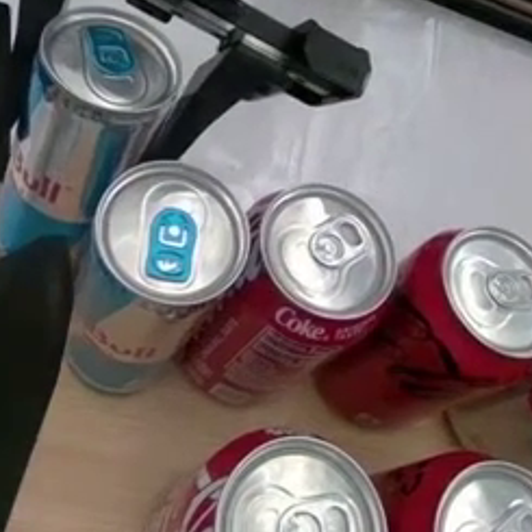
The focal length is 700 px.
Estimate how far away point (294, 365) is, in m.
0.281
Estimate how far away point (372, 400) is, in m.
0.327
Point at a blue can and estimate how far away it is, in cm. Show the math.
Pixel: (85, 118)
Edge pixels: (20, 120), (139, 152)
Apparent span = sqrt((139 - 20)^2 + (152 - 120)^2) = 123 px
Real span ≈ 4.4 cm
Depth = focal length * real span / apparent span = 700 * 4.4 / 123 = 25.0 cm
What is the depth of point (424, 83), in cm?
55.7
